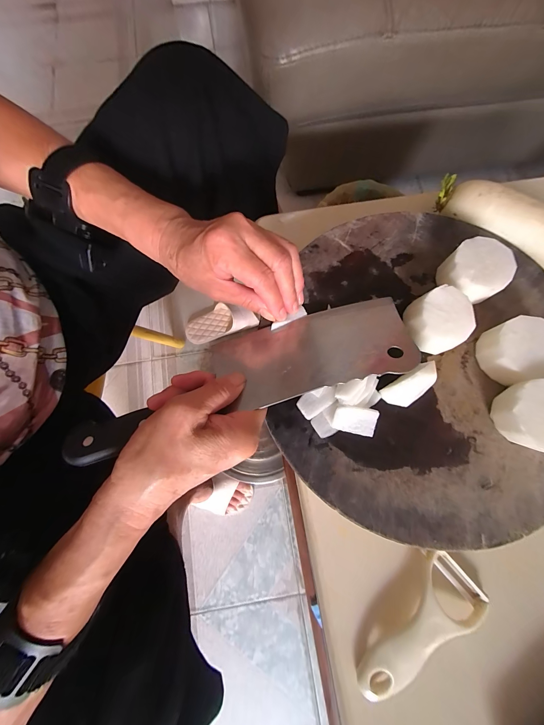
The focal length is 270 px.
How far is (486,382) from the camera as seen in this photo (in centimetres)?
24.3

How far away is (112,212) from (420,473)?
0.341m

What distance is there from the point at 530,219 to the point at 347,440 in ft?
0.938

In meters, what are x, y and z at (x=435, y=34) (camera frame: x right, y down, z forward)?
(0.315, -0.630, 0.525)

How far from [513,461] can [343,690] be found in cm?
23.1

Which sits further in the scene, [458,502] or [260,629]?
[260,629]

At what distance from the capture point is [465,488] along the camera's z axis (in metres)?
0.221

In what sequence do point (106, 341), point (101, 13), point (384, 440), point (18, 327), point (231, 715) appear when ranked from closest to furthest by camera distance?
point (384, 440)
point (18, 327)
point (106, 341)
point (231, 715)
point (101, 13)

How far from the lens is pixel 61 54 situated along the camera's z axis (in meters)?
1.193

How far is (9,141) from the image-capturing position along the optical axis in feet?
0.729

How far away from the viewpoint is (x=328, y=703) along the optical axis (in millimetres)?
491

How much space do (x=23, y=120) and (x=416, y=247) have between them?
1.202 feet

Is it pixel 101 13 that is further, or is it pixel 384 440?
pixel 101 13

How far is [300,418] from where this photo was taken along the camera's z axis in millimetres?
233

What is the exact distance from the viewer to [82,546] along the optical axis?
15.3cm

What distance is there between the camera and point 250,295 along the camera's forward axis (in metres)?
0.237

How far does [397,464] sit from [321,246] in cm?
21.4

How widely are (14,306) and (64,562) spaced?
0.821 ft

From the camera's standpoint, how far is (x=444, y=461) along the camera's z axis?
22.7cm

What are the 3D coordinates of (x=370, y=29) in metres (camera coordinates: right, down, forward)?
(0.183, -0.618, 0.507)

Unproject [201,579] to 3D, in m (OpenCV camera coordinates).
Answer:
(-0.166, 0.512, 0.646)

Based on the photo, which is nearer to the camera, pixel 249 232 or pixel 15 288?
pixel 249 232

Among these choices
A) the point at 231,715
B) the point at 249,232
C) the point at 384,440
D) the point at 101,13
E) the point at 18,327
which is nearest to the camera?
the point at 249,232
